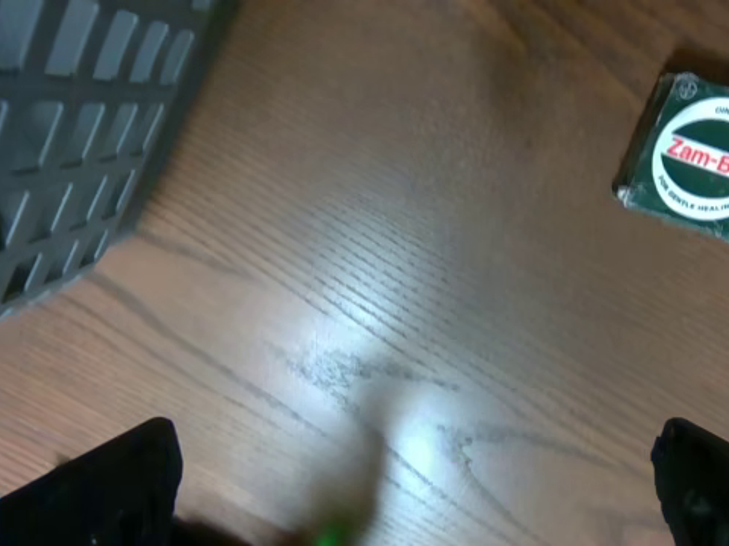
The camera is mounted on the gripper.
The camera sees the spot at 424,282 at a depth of 28.8 centimetres.
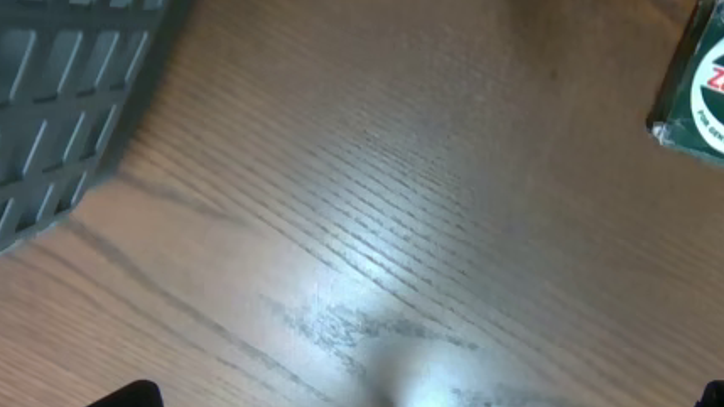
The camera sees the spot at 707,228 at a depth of 25.1 centimetres.
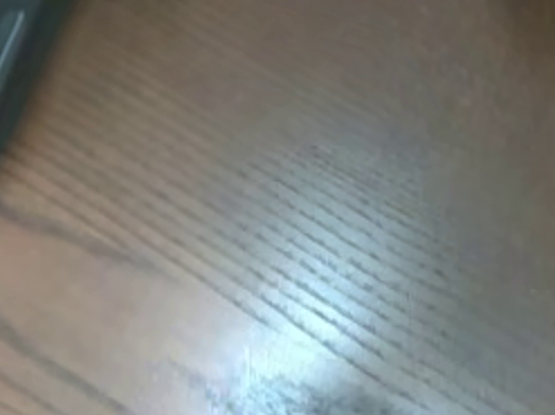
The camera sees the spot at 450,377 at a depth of 28.7 centimetres.
